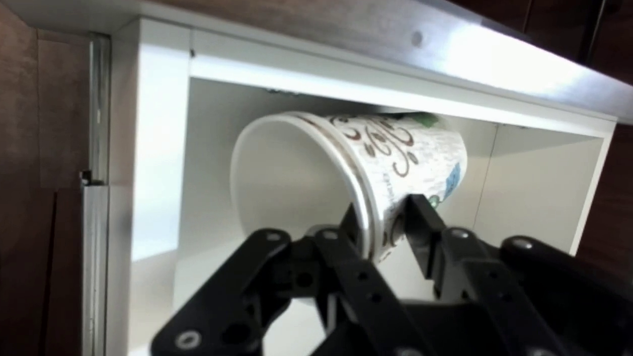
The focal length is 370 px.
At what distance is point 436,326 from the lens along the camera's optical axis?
8.7 centimetres

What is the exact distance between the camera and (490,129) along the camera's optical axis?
32.6 cm

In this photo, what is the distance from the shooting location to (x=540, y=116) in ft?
0.644

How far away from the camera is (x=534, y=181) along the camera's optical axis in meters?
0.306

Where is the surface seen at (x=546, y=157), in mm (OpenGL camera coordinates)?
(186, 17, -298)

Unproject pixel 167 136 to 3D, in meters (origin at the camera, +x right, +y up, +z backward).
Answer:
(-0.042, 0.012, -0.103)

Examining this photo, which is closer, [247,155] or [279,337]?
[279,337]

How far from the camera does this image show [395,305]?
0.084 metres

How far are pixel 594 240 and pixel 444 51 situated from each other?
1.091 feet

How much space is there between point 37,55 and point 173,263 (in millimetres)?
783

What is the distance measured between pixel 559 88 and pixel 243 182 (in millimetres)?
154

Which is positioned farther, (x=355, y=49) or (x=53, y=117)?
(x=53, y=117)

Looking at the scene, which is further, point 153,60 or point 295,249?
point 295,249

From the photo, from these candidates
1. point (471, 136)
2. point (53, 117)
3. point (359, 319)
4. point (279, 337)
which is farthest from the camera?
point (53, 117)

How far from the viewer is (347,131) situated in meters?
0.154

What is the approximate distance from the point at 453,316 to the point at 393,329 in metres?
0.024

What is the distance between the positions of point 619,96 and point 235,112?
21.2 cm

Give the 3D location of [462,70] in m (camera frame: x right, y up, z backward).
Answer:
(0.052, 0.038, -0.132)

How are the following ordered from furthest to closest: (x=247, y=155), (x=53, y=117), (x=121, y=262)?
(x=53, y=117) > (x=247, y=155) > (x=121, y=262)

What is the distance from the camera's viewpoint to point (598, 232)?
0.348 metres

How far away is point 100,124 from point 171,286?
3.65 inches

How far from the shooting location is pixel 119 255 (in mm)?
132

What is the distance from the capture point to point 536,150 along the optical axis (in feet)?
1.002
